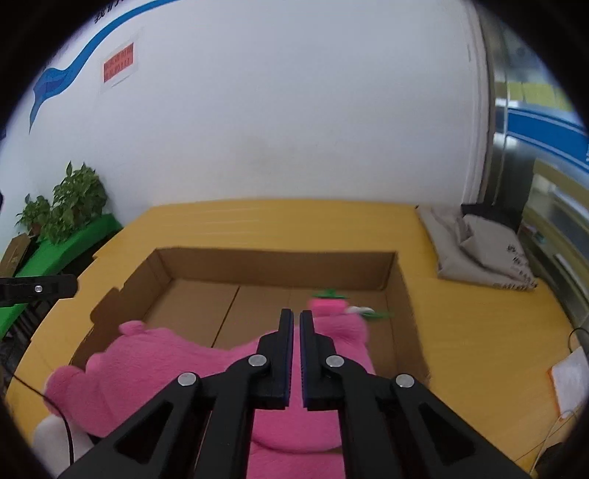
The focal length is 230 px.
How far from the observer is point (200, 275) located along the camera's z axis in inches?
16.10

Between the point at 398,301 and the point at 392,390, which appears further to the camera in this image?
the point at 398,301

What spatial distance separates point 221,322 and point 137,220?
2.390 feet

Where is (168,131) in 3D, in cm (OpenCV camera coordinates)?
(-48.6, -47.0, 67.1)

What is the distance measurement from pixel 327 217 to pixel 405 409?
2.009ft

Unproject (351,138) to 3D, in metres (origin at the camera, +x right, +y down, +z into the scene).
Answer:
(0.175, -0.367, 0.632)

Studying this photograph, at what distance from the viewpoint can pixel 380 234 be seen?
0.55 metres

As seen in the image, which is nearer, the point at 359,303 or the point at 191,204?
the point at 359,303

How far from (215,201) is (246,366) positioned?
2.750ft

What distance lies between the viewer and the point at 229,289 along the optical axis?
0.40 meters

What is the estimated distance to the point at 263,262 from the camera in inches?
14.62

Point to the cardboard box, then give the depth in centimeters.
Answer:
(272, 262), 36.9 centimeters

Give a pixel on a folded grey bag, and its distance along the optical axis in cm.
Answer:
(479, 251), 37.9 cm

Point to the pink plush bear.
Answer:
(177,354)

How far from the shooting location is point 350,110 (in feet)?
1.90

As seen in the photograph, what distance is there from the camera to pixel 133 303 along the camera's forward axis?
31.6 cm

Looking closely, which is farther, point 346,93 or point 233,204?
point 233,204

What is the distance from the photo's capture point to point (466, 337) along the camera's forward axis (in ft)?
0.91

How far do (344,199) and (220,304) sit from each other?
56.3 cm

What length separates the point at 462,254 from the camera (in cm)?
40.6

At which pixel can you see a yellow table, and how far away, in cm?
[479,317], 30.4 cm
